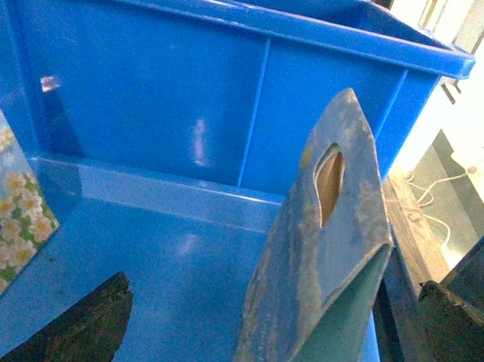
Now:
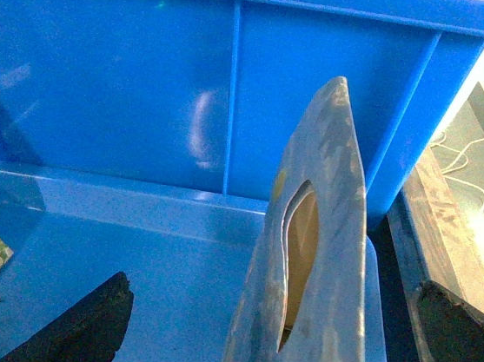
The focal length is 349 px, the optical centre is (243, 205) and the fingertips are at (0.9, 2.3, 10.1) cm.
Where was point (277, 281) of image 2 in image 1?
[313, 205]
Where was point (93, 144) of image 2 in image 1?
[131, 139]
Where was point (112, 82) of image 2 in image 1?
[155, 88]
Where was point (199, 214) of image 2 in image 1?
[217, 202]
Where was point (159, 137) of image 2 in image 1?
[189, 136]
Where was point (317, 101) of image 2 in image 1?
[334, 100]
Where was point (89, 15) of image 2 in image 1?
[139, 34]
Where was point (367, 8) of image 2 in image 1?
[359, 49]
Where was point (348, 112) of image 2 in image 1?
[357, 104]
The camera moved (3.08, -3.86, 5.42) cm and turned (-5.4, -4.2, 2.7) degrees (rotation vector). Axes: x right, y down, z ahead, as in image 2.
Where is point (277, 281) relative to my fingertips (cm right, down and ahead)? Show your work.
In image 1: (313, 205)
Lens distortion: small
With the camera's turn undone = (313, 205) rotated by (5.4, 4.2, -2.7) degrees = (340, 168)
Disparity in y = 168 - 281 = -113 px
Pixels from centre = 168 - 205 = -37 px
Depth = (focal length * move down - pixels from centre * move ahead) / disparity = (349 * (-3.86) - (-37) * 5.42) / (-113) = (-1347.14 - (-200.54)) / (-113) = -1146.6 / (-113) = 10.1 cm
Right of the camera = (x - centre x) * depth / focal length = (277 - 243) * 10.1 / 349 = 1.0 cm
Down from the camera = (y - centre y) * depth / focal length = (281 - 205) * 10.1 / 349 = 2.2 cm
Offset = (right, down, depth) - fingertips = (1.0, 2.2, 10.1) - (0.9, 2.3, 10.1) = (0.1, -0.1, 0.0) cm
If I closed now, would that point be between the fingertips? yes
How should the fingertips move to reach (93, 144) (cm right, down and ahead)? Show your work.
In image 1: (131, 139)
Lens distortion: small
With the camera's turn undone = (131, 139) rotated by (5.4, 4.2, -2.7) degrees = (153, 111)
Disparity in x = 153 - 93 = 60 px
Pixels from centre = 153 - 243 = -90 px
Depth = (focal length * move right - pixels from centre * move ahead) / disparity = (349 * 3.08 - (-90) * 5.42) / 60 = (1074.92 - (-487.8)) / 60 = 1562.72 / 60 = 26.0 cm
Right of the camera = (x - centre x) * depth / focal length = (93 - 243) * 26.0 / 349 = -11.2 cm
Down from the camera = (y - centre y) * depth / focal length = (144 - 205) * 26.0 / 349 = -4.5 cm
Offset = (right, down, depth) - fingertips = (-11.2, -4.5, 26.0) - (0.9, 2.3, 10.1) = (-12.1, -6.8, 15.9) cm
If I closed now, would that point be between the fingertips? no
